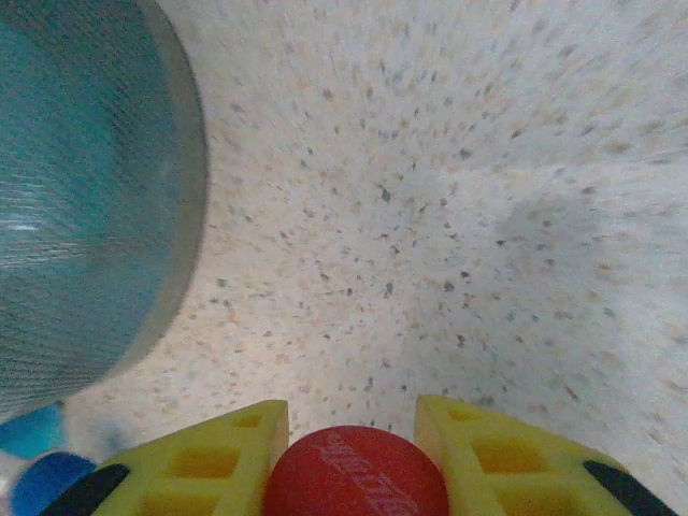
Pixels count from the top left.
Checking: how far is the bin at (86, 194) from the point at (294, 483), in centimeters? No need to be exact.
10
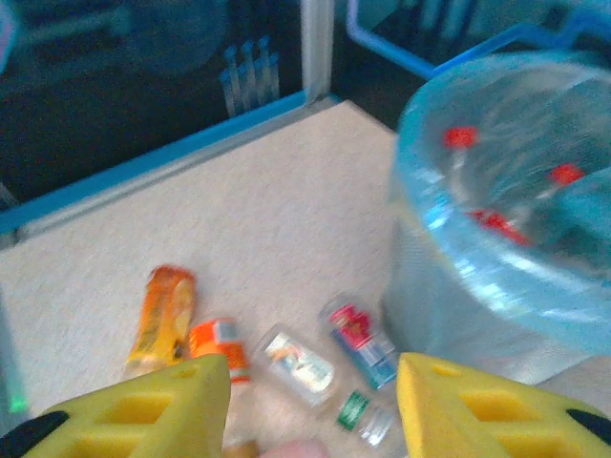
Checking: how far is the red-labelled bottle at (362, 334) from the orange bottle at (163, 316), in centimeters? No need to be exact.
23
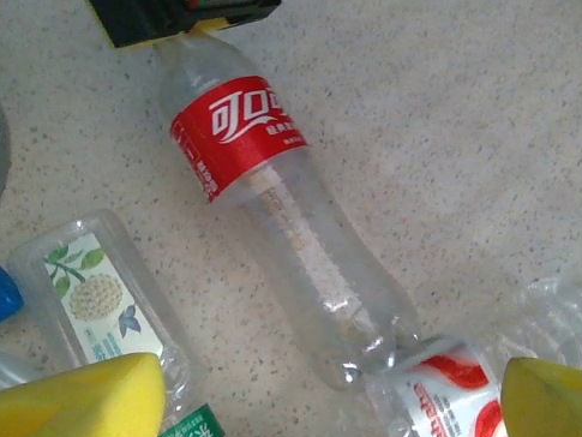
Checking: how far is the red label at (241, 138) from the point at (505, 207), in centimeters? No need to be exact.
22
